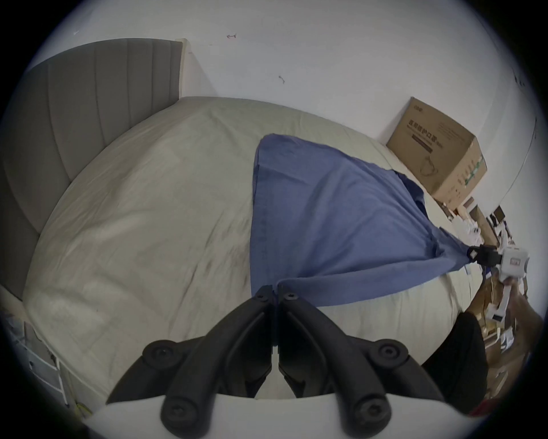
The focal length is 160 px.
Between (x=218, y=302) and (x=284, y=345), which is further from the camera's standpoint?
(x=218, y=302)

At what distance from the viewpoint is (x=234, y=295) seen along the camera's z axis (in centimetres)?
16.2

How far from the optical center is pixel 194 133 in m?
0.365

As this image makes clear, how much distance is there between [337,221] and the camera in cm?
23.9

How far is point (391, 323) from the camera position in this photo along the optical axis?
0.552 ft

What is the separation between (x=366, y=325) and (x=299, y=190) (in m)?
0.232

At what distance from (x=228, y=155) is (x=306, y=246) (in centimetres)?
25.4

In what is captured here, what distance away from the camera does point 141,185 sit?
0.222 m

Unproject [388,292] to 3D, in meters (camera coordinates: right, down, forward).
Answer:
(0.175, 0.110, 0.193)

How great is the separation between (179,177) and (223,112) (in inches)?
17.25

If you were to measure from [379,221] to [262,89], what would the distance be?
0.933 m

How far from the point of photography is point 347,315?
0.568ft

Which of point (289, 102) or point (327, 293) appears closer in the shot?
point (327, 293)

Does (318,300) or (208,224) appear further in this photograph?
(208,224)

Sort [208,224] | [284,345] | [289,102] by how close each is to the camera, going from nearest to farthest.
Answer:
[284,345] → [208,224] → [289,102]

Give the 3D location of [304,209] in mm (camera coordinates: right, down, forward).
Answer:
(47, -17, 245)

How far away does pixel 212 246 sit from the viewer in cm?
19.2

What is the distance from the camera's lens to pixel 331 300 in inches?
6.49

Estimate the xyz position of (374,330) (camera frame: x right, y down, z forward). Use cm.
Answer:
(13.6, 15.0, 16.1)

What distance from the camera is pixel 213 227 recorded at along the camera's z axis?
0.210 meters

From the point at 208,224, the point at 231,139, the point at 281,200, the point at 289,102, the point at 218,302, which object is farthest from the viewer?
the point at 289,102

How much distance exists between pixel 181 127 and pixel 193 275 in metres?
0.441

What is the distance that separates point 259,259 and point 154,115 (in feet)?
2.286
